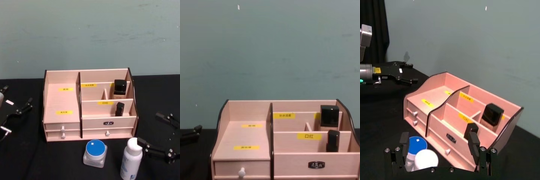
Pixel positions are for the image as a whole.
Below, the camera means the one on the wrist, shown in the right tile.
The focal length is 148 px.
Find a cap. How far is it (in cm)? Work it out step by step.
Location: (425, 161)
Edge pixels: (414, 160), (437, 156)
Span in the image = √((437 − 414)² + (160 − 156)²) = 23 px
True span ≈ 3.3 cm
Distance = focal length × true span ÷ span in the image = 148 × 3.3 ÷ 23 = 21.2 cm
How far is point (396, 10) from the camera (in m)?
0.909
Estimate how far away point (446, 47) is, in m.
0.701
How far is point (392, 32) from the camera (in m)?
1.015
